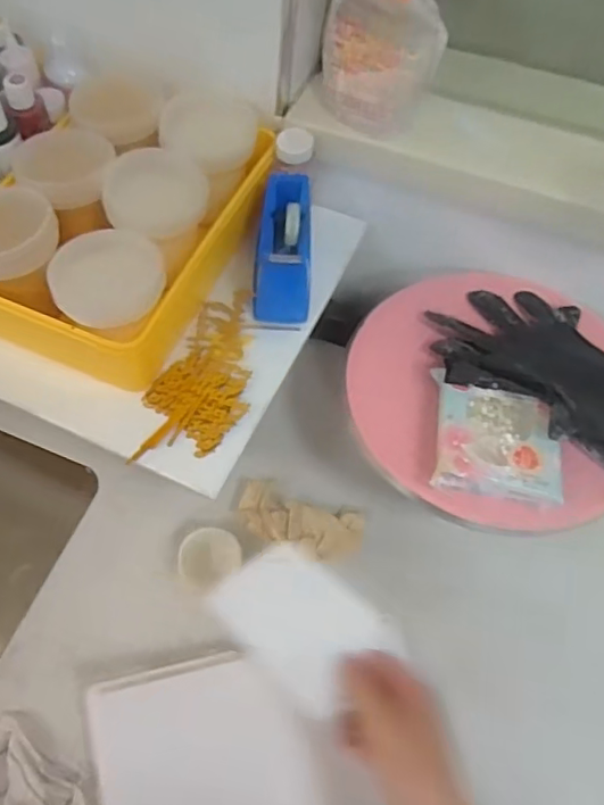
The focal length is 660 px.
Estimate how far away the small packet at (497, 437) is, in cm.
61.3
